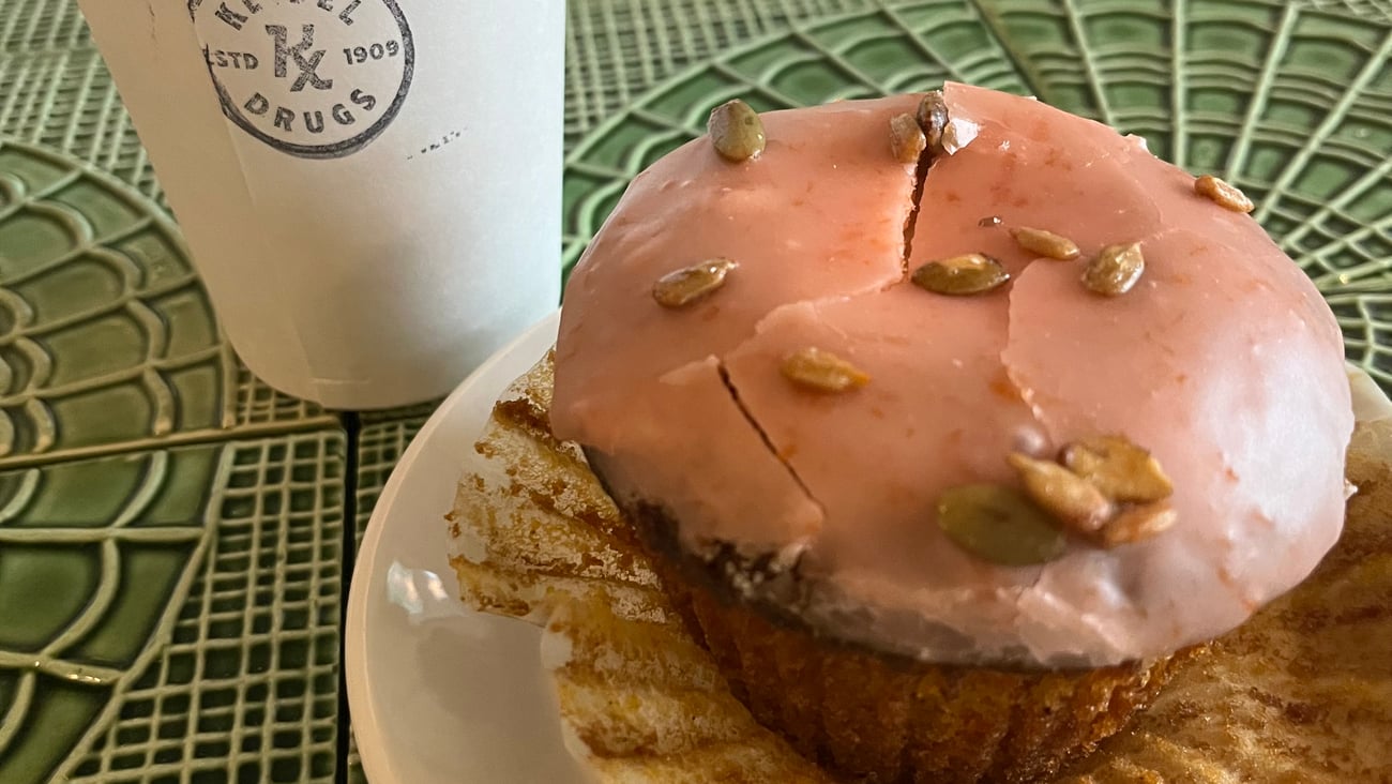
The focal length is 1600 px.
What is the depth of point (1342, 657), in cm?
19.0
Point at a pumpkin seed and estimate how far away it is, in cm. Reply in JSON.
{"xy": [1000, 525], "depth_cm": 15.5}
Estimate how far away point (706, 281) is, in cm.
17.3
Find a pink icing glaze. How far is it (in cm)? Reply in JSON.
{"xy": [959, 380], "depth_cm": 16.2}
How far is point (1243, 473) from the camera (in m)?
0.16
